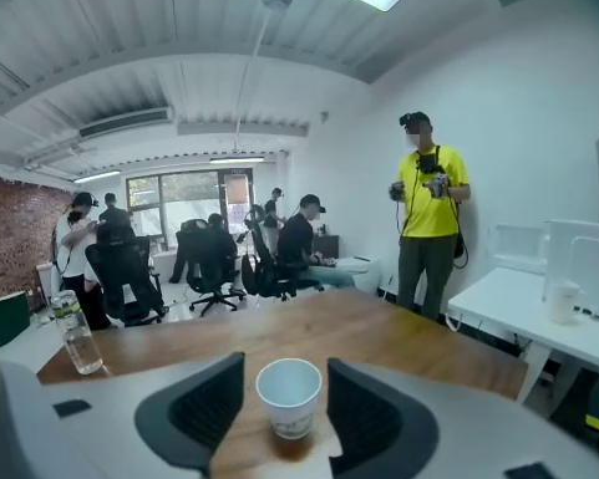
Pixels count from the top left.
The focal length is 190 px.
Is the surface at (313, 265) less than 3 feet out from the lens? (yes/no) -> No.
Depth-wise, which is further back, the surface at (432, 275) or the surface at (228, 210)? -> The surface at (228, 210).
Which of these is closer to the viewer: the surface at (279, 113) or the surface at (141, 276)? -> The surface at (141, 276).
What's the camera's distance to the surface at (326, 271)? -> Roughly 5.5 feet.
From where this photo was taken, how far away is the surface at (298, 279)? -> Roughly 5.4 feet.
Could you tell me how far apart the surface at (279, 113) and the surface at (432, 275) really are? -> Roughly 11.2 feet.
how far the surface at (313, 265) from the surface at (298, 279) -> Roughly 0.7 feet.
